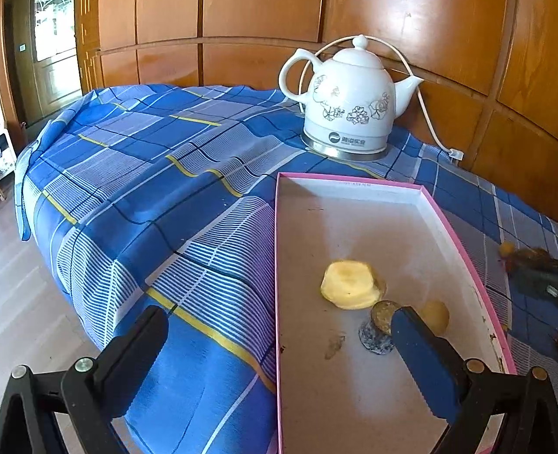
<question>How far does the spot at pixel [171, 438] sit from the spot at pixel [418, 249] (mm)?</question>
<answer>~282 mm</answer>
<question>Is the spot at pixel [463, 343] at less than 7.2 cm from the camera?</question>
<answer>no</answer>
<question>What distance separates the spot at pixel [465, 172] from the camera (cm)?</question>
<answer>~44.0 cm</answer>
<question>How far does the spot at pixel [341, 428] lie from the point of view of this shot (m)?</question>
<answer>~0.134 m</answer>
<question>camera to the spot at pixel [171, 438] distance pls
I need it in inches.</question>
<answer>~4.7 in</answer>
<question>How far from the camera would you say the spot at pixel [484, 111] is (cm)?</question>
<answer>~38.6 cm</answer>
